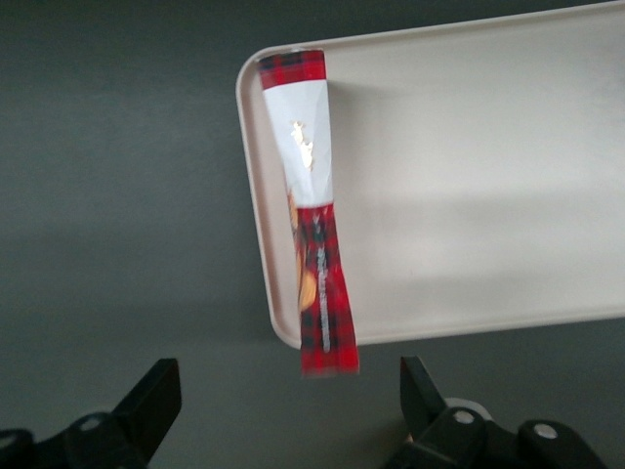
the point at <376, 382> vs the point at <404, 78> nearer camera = the point at <404, 78>
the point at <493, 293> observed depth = 35.2 centimeters
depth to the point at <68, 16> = 30.9 centimeters
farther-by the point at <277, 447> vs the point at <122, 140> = 6.3 centimeters
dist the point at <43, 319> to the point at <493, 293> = 43.2 centimeters
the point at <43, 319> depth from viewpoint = 36.6 centimeters
